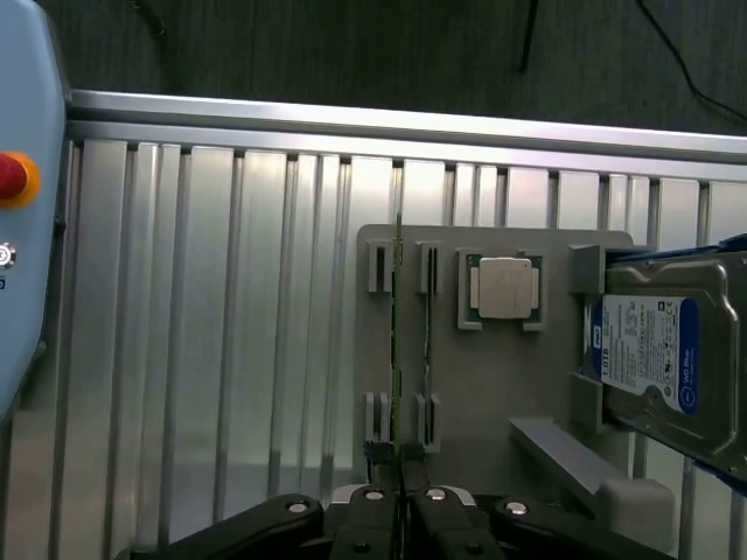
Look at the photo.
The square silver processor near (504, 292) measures 3.8 cm across.
